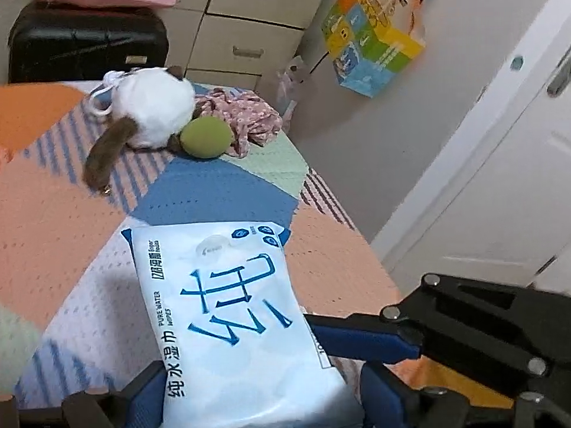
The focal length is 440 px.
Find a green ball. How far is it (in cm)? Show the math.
Pixel: (206, 134)
Edges: (206, 116), (206, 159)
Span in the image = 159 - 116 = 43 px
Physical span ≈ 4.0 cm
Depth = focal length * physical span / span in the image = 440 * 4.0 / 43 = 40.9 cm
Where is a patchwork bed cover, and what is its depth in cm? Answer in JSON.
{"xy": [64, 209], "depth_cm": 31.2}
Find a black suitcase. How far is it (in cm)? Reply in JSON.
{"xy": [87, 42], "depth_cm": 77.2}
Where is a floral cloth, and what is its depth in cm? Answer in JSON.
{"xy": [246, 116], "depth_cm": 41.1}
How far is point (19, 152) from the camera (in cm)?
32.9
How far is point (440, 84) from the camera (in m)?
0.832
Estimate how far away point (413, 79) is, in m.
0.896
